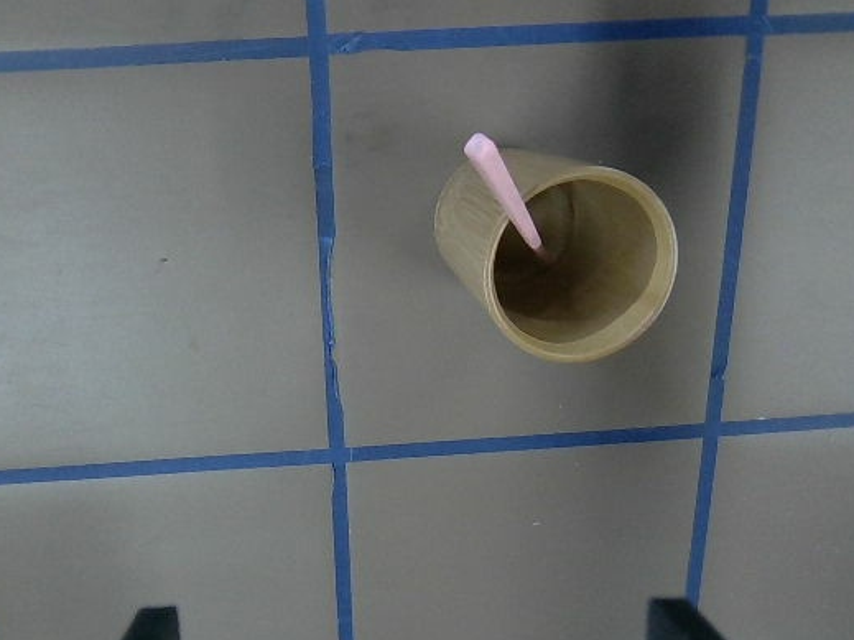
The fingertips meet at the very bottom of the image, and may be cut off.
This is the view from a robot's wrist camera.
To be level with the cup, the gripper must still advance 218 mm.
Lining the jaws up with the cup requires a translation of 96 mm to the right and 52 mm up.
